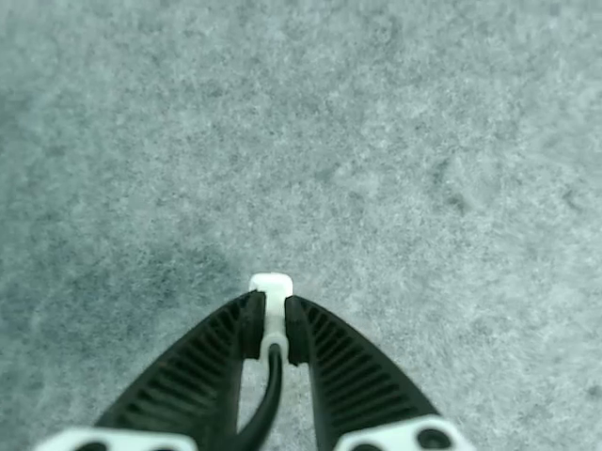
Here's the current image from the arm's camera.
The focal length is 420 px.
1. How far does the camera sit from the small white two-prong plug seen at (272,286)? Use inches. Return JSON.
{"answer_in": 5.7}
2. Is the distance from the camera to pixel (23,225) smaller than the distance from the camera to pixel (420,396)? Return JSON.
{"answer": false}
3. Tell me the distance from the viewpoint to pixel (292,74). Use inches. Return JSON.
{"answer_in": 6.6}
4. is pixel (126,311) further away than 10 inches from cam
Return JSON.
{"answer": false}
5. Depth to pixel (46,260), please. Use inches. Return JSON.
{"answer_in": 6.6}
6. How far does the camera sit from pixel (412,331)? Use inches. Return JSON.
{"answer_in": 7.0}
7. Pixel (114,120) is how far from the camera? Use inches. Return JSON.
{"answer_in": 6.5}
